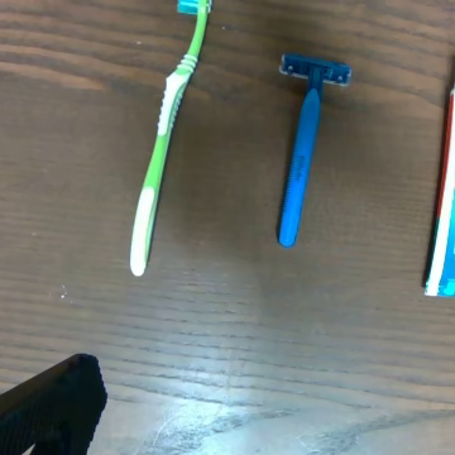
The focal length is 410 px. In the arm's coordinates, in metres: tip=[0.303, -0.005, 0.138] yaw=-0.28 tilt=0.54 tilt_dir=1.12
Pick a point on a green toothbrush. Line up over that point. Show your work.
Green toothbrush: pixel (164, 139)
Going straight down, the gripper lands at: (259, 305)
Error right in the picture ≈ -0.056 m
Error up in the picture ≈ 0.094 m
Picture right, in the arm's axes = (cos(yaw), sin(yaw)) = (cos(-0.28), sin(-0.28)) = (0.961, -0.276)
Picture up, in the arm's axes = (-sin(yaw), cos(yaw)) = (0.276, 0.961)
Move = error right * picture right + error up * picture up = -0.056 * (0.961, -0.276) + 0.094 * (0.276, 0.961) = (-0.028, 0.106) m
Goal = tip + move = (0.303, -0.005) + (-0.028, 0.106) = (0.275, 0.101) m
Length of the move = sqrt((-0.028)^2 + 0.106^2) = 0.110 m
Lined up before moving (within 0.02 m)? 0.110 >= 0.02, so no
